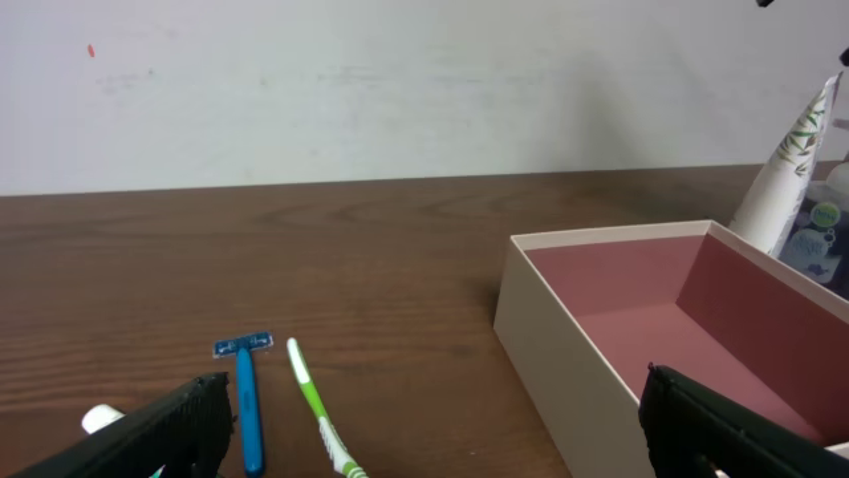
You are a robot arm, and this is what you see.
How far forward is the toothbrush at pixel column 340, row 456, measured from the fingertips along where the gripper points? About 0.098 m
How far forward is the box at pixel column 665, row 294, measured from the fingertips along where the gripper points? About 0.265 m
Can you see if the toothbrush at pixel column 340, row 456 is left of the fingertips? Yes
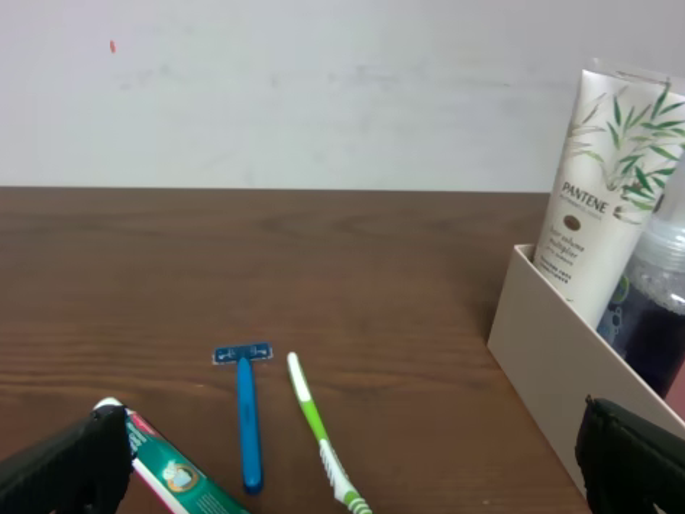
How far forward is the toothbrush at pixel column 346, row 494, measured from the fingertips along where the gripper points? About 0.098 m
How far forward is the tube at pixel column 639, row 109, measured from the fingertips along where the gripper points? About 0.175 m
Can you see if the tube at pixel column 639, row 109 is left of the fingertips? No
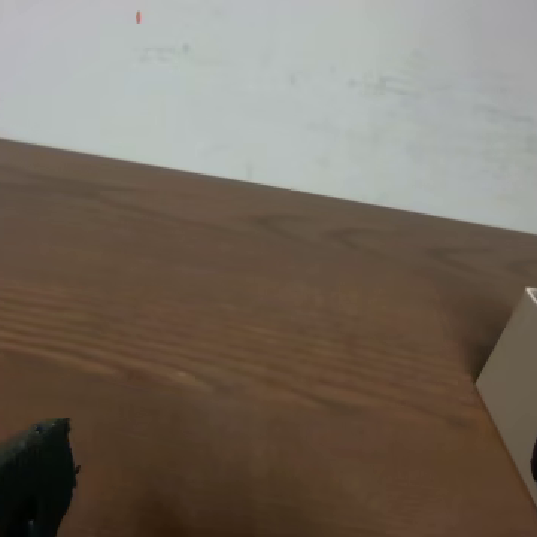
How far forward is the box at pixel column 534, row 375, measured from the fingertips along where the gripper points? About 0.169 m
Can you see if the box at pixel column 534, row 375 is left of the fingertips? No
